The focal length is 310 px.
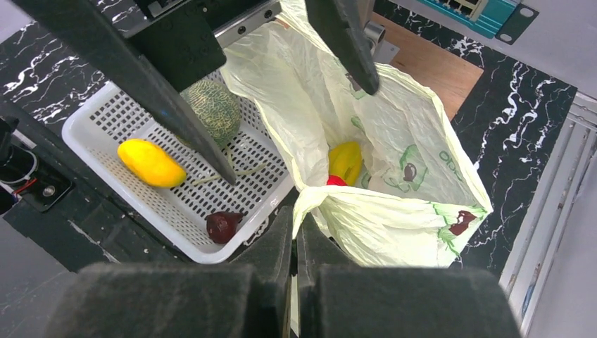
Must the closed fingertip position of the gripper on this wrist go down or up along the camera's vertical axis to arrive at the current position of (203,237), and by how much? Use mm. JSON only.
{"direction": "down", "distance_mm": 83}

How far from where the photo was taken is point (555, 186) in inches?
22.52

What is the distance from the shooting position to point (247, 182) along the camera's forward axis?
1.793ft

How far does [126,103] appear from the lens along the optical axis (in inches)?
20.94

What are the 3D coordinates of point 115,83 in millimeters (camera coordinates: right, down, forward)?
(-84, -41, 138)

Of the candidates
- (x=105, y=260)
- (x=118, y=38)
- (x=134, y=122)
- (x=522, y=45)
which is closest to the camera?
(x=118, y=38)

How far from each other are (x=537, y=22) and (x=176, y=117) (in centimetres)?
75.9

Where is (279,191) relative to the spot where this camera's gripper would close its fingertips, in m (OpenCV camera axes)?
(-0.026, 0.009, 0.287)

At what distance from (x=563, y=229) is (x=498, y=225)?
13.5cm

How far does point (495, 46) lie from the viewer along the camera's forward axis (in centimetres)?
67.6

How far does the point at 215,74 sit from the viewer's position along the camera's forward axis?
1.792 feet

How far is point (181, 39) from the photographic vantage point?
17.2cm

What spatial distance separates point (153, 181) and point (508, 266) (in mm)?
607

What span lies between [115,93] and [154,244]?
0.264m

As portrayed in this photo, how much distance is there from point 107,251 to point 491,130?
2.418 feet

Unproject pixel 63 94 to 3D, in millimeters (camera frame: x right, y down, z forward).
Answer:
(-487, -160, 622)

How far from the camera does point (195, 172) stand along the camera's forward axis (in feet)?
1.824

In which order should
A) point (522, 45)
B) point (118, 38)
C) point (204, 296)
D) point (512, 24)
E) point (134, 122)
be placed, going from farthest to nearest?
1. point (522, 45)
2. point (134, 122)
3. point (512, 24)
4. point (118, 38)
5. point (204, 296)

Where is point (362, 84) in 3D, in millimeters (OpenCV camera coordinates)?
(37, -51, 176)

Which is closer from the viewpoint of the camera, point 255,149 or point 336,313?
point 336,313

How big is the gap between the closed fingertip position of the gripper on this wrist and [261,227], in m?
0.313

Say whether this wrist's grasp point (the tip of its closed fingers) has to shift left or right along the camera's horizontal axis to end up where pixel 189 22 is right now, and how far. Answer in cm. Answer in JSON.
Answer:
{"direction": "left", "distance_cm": 5.9}

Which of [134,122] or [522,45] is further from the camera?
[522,45]

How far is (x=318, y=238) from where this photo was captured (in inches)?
3.96

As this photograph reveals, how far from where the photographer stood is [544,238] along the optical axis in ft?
1.758

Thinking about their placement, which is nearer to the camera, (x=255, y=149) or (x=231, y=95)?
(x=231, y=95)

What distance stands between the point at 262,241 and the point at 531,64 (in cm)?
80.9
